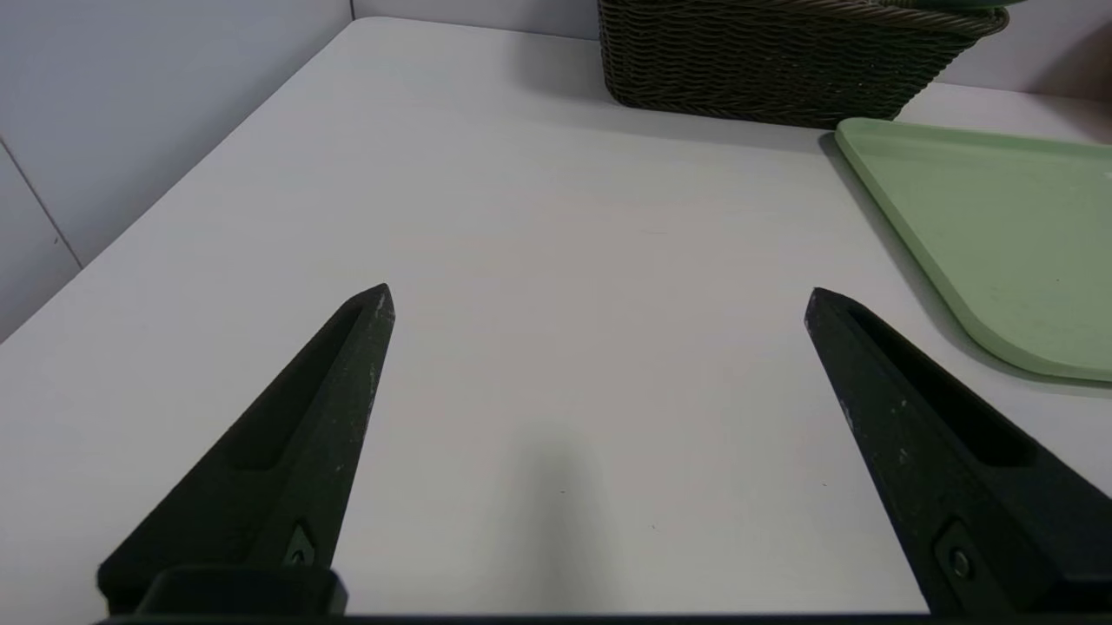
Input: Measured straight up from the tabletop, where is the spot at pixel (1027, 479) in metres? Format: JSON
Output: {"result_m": 0.118}
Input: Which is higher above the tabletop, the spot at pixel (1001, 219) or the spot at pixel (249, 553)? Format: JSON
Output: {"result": "spot at pixel (249, 553)"}
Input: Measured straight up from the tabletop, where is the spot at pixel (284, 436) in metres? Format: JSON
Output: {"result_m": 0.109}
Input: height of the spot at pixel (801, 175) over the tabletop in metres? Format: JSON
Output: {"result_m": 0.000}
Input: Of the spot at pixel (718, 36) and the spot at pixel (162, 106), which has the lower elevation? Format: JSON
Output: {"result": "spot at pixel (162, 106)"}
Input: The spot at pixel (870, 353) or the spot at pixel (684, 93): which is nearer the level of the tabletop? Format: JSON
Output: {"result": "spot at pixel (684, 93)"}
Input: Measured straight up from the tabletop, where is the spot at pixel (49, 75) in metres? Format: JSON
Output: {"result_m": 0.068}
